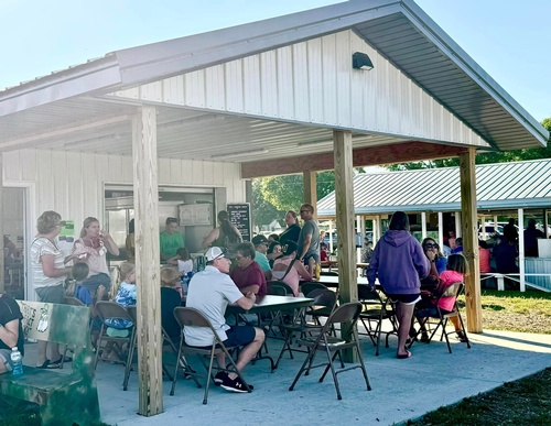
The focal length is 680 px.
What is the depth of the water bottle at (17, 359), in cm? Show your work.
Opposite edges: (15, 346), (18, 375)
Physical size ≈ 22.1 cm
Size in pixels = √((18 - 15)² + (375 - 346)²) = 29 px
Distance = focal length × physical size / size in pixels = 680 × 22.1 / 29 = 518.2 cm
